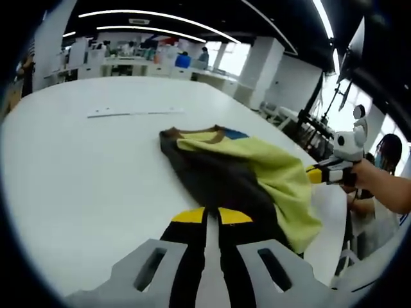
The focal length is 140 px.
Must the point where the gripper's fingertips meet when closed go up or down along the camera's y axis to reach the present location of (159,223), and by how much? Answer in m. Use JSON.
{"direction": "down", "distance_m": 0.032}

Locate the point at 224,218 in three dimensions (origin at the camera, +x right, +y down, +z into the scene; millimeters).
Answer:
(10, 49, 91)

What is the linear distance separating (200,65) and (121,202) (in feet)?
12.205

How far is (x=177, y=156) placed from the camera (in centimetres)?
20.6

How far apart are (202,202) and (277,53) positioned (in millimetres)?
4636

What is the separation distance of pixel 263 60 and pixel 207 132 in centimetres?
409.5

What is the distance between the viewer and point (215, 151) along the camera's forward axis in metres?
0.202

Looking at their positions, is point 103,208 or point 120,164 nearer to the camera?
point 103,208

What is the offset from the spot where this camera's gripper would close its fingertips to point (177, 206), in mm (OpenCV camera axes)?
(-40, 19, 36)

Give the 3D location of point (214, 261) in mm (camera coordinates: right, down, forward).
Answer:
(4, 122, 114)

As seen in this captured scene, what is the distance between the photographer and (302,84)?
325.4 centimetres

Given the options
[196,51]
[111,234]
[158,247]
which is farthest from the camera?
[196,51]

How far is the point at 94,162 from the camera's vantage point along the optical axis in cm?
15.7

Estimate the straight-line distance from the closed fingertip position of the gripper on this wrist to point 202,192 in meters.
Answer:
0.058

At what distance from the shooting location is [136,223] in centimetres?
12.2

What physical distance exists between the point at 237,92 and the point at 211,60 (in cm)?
283.4

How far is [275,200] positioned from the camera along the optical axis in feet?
0.533

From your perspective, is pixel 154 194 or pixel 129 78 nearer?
pixel 154 194

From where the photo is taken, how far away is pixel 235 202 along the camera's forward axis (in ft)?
0.529

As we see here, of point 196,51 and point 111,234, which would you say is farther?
point 196,51

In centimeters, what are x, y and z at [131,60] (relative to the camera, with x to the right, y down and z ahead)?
(-150.5, -171.1, 181.3)

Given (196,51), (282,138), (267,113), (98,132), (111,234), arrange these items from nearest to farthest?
(111,234) < (98,132) < (282,138) < (267,113) < (196,51)

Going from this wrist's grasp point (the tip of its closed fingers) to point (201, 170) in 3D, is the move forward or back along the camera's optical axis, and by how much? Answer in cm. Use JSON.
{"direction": "forward", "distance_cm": 6.4}

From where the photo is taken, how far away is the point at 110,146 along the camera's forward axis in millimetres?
194

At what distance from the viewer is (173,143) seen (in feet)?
0.738

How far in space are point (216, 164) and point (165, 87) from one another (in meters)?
0.570

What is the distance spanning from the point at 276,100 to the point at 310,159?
4.403 m
